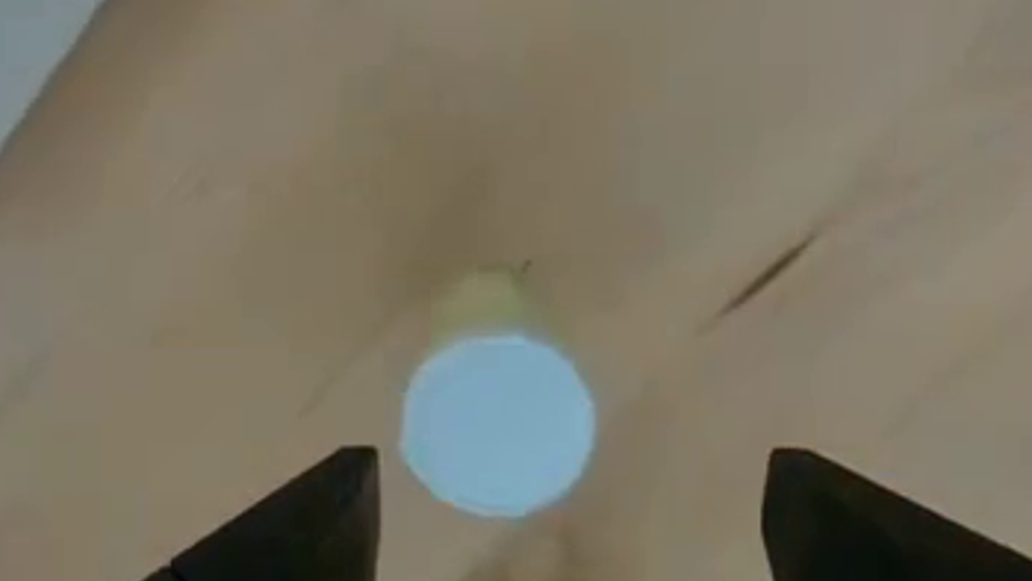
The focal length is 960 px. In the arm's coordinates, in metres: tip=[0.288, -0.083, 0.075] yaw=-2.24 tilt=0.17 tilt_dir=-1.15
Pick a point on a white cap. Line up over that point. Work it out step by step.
White cap: at (499, 405)
Spot straight below the gripper: (550, 436)
Error right in the picture ≈ -0.007 m
Error up in the picture ≈ 0.004 m
Picture right, in the arm's axes = (cos(yaw), sin(yaw)) = (cos(-2.24), sin(-2.24)) = (-0.620, -0.784)
Picture up, in the arm's axes = (-sin(yaw), cos(yaw)) = (0.784, -0.620)
Move = error right × picture right + error up × picture up = -0.007 × (-0.620, -0.784) + 0.004 × (0.784, -0.620) = (0.007, 0.003) m
Target = tip + move = (0.288, -0.083) + (0.007, 0.003) = (0.295, -0.080) m
Distance to move = √(0.007² + 0.003²) = 0.008 m
Lined up before moving (within 0.02 m)? 0.008 < 0.02, so yes
